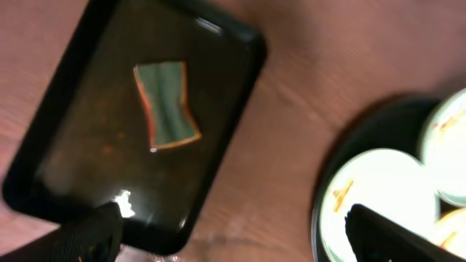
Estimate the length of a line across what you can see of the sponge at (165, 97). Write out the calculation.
True span ~ 8.9 cm
Edges: (158, 63), (175, 145)
Span in the image = sqrt((175 - 158)**2 + (145 - 63)**2) = 84 px
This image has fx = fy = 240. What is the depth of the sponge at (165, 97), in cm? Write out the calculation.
Distance = focal length * true span / span in the image = 240 * 8.9 / 84 = 25.4 cm
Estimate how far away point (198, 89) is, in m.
0.287
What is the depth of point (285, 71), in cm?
31.0
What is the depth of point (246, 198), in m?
0.306
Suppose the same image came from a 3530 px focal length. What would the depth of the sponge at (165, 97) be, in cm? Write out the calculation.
Distance = focal length * true span / span in the image = 3530 * 8.9 / 84 = 374.0 cm
